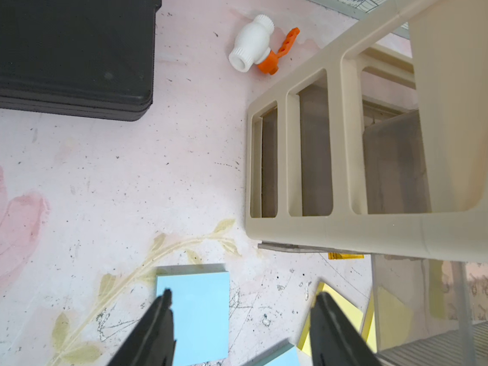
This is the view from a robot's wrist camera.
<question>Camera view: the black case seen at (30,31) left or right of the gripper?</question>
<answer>left</answer>
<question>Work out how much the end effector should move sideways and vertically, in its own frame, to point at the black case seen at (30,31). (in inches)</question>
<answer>6.5 in to the left / 2.4 in up</answer>
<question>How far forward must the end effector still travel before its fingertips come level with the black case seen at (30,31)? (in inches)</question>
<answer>about 6.9 in</answer>
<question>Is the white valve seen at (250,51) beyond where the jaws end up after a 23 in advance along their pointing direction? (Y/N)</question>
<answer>N</answer>
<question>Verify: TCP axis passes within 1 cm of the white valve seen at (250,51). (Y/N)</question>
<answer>N</answer>
